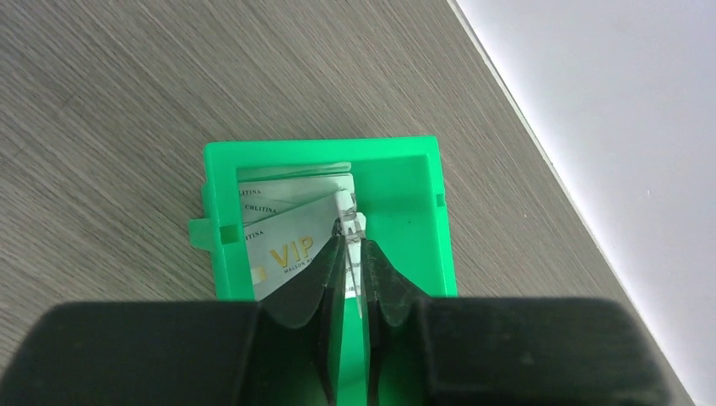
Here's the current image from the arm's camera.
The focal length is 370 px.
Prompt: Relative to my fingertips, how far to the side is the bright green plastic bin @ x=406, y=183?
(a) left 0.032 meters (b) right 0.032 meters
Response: (b)

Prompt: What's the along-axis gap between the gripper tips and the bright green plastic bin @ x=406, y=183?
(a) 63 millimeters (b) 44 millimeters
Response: (a)

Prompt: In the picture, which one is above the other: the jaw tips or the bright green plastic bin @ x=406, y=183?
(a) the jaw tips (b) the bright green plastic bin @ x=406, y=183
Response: (b)

